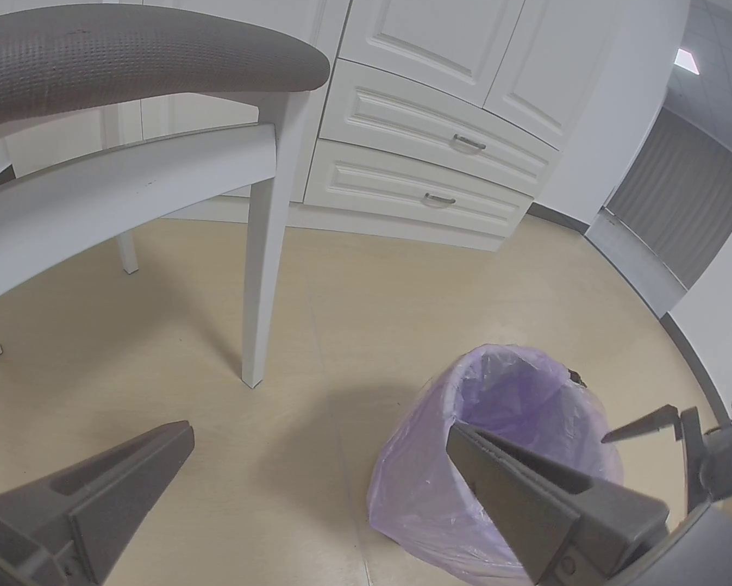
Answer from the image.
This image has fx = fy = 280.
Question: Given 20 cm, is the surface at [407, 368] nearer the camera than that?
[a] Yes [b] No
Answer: b

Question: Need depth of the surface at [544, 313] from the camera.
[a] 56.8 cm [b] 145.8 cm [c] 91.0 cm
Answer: c

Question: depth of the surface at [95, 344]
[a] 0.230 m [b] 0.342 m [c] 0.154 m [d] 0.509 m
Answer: b

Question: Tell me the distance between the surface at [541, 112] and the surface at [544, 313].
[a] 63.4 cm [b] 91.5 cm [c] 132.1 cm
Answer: a

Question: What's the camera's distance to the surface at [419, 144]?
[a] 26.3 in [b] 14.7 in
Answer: a

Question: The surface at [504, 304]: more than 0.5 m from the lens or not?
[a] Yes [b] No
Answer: a

